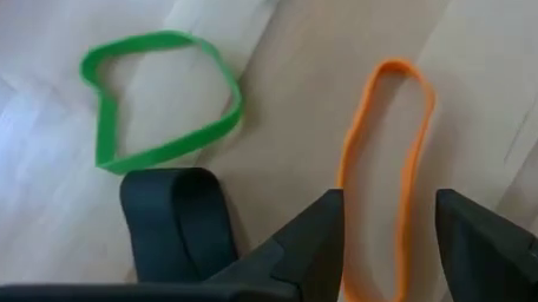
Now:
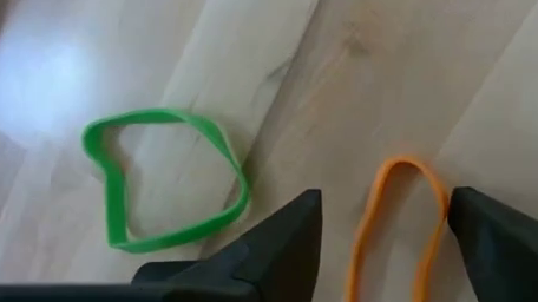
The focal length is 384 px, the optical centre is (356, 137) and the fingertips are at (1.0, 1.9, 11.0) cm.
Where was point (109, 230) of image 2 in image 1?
[97, 153]
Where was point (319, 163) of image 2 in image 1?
[311, 72]
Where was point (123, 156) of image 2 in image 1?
[118, 82]
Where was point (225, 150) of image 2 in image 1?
[222, 67]
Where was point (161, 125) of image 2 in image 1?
[159, 53]
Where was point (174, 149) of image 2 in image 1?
[171, 70]
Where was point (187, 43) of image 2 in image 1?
out of view
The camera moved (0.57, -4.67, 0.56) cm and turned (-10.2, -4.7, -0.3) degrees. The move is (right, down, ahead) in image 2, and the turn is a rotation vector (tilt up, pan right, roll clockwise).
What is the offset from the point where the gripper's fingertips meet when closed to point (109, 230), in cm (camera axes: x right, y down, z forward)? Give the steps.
In image 1: (97, 153)
Lens distortion: small
Corrected for the turn = (97, 153) rotated by (10.2, 4.7, 0.3) degrees = (139, 84)
Parallax in y = 84 - 230 = -146 px
Pixels from centre = 84 - 137 = -53 px
Depth = (focal length · move down - pixels from centre · move ahead) / parallax = (384 · (-4.67) - (-53) · 0.56) / (-146) = (-1793.28 - (-29.68)) / (-146) = -1763.6 / (-146) = 12.1 cm
Right of the camera = (x - centre x) · depth / focal length = (109 - 356) · 12.1 / 384 = -7.8 cm
Down from the camera = (y - centre y) · depth / focal length = (230 - 137) · 12.1 / 384 = 2.9 cm
From the fingertips = (right, down, depth) - fingertips = (-7.8, 2.9, 12.1) - (1.0, 1.9, 11.0) = (-8.8, 1.0, 1.1) cm
Would closing now pinch that exact spot? no
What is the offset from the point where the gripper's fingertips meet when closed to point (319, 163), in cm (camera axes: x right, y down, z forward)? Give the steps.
In image 1: (311, 72)
Lens distortion: small
Corrected for the turn = (311, 72) rotated by (10.2, 4.7, 0.3) degrees = (342, -1)
Parallax in y = -1 - 163 = -164 px
Pixels from centre = -1 - 137 = -138 px
Depth = (focal length · move down - pixels from centre · move ahead) / parallax = (384 · (-4.67) - (-138) · 0.56) / (-164) = (-1793.28 - (-77.28)) / (-164) = -1716 / (-164) = 10.5 cm
Right of the camera = (x - centre x) · depth / focal length = (319 - 356) · 10.5 / 384 = -1.0 cm
Down from the camera = (y - centre y) · depth / focal length = (163 - 137) · 10.5 / 384 = 0.7 cm
From the fingertips = (right, down, depth) - fingertips = (-1.0, 0.7, 10.5) - (1.0, 1.9, 11.0) = (-2.0, -1.2, -0.5) cm
Would closing now pinch that exact spot? maybe
